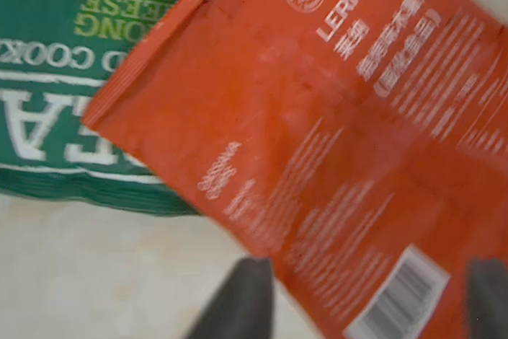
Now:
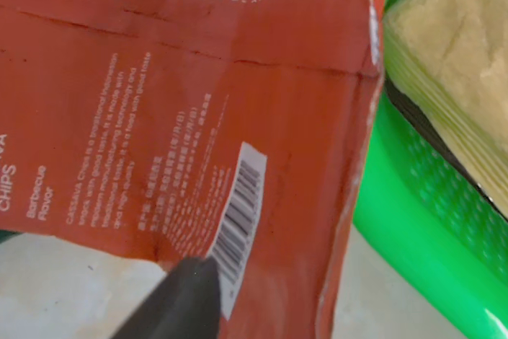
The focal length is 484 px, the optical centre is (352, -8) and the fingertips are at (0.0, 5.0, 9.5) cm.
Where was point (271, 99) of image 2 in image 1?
[461, 237]
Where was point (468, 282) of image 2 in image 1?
out of view
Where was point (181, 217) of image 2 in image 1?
[323, 267]
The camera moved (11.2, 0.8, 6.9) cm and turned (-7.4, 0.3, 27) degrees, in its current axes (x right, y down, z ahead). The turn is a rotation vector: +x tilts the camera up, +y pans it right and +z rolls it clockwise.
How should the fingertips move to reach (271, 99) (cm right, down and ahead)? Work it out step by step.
In image 1: (461, 237)
Lens distortion: small
Without the rotation = (461, 237) rotated by (7.4, -0.3, -27) degrees = (534, 94)
Disparity in x = 534 − 271 = 263 px
Pixels from centre = 534 − 352 = 182 px
Depth = (focal length × move right − pixels from centre × move ahead) / disparity = (484 × 11.2 − 182 × 6.9) / 263 = (5420.8 − 1255.8) / 263 = 4165 / 263 = 15.8 cm
Right of the camera ≈ -2.6 cm
Down from the camera ≈ 3.3 cm
Offset = (right, down, depth) − fingertips = (-2.6, 3.3, 15.8) − (0.0, 5.0, 9.5) = (-2.6, -1.7, 6.3) cm
Between the fingers? no
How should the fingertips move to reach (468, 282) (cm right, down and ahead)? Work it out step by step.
In image 1: out of view, so can't triangulate
Depth by eye ≈ 14.7 cm
Right of the camera ≈ 3.5 cm
Down from the camera ≈ 8.2 cm
Offset = (right, down, depth) − fingertips = (3.5, 8.2, 14.7) − (0.0, 5.0, 9.5) = (3.5, 3.2, 5.2) cm
Between the fingers? no
